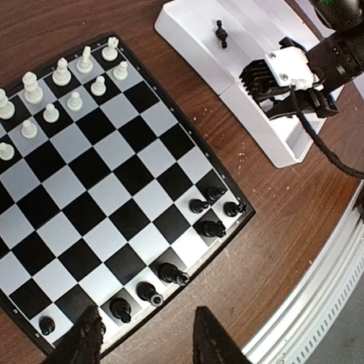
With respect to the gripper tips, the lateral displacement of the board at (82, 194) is 2.5 in left.
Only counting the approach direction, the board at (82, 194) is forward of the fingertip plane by 6.5 in.
